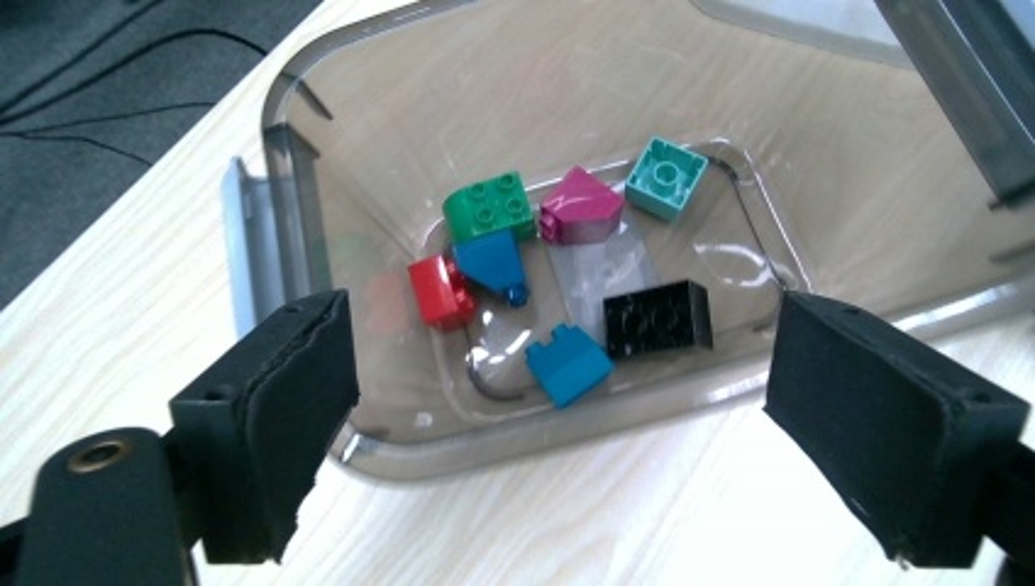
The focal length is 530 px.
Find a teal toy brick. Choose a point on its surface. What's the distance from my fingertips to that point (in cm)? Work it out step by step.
Where the fingertips would meet: pixel (562, 328), depth ~ 11.4 cm
Teal toy brick: pixel (670, 167), depth ~ 27.6 cm
Forward = object depth - fingertip depth = 27.6 - 11.4 = 16.2 cm
Right of the fingertips ~ 7.0 cm
Down from the fingertips ~ -7.3 cm
Distance = sqrt(forward**2 + right**2 + down**2) = sqrt(16.2**2 + 7.0**2 + (-7.3)**2) = 19.1 cm
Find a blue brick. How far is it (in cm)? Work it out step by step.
Location: (569, 365)
Opposite edges: (541, 381), (595, 343)
Span in the image = sqrt((595 - 541)**2 + (381 - 343)**2) = 66 px
Physical span ~ 3.1 cm
Distance = focal length * physical span / span in the image = 530 * 3.1 / 66 = 24.9 cm
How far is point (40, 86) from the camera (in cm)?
123.0
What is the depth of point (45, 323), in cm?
32.4
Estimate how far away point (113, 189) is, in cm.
112.5
